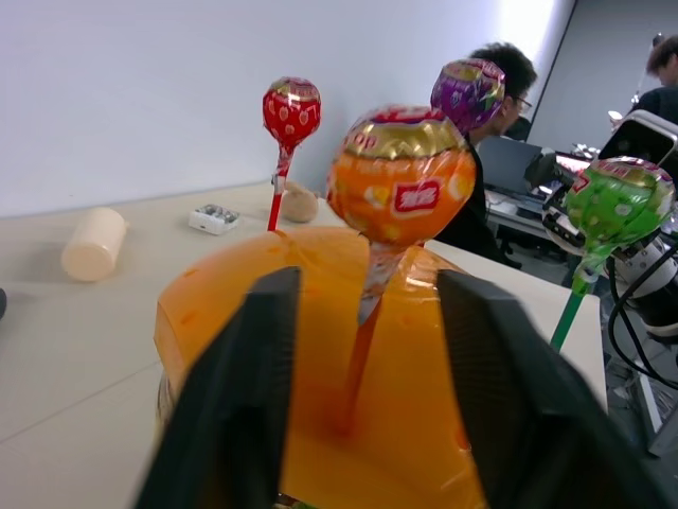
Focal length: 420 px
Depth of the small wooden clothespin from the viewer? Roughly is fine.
No small wooden clothespin in view, so I can't say.
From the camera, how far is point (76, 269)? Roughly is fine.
18in
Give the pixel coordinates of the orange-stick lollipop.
(402, 190)
